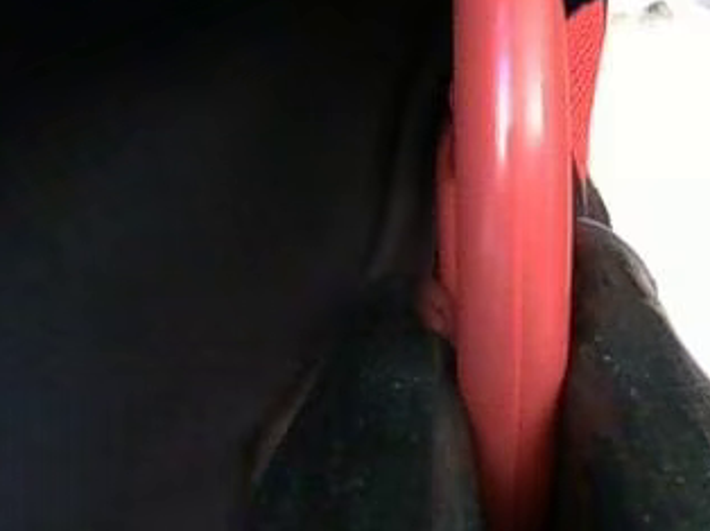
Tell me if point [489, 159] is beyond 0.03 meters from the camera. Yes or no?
Yes.
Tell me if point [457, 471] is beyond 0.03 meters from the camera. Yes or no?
Yes.
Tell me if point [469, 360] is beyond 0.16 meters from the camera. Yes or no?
No.
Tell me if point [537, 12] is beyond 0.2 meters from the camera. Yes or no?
No.
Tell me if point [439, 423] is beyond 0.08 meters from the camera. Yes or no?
No.
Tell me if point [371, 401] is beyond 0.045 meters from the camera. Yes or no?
Yes.
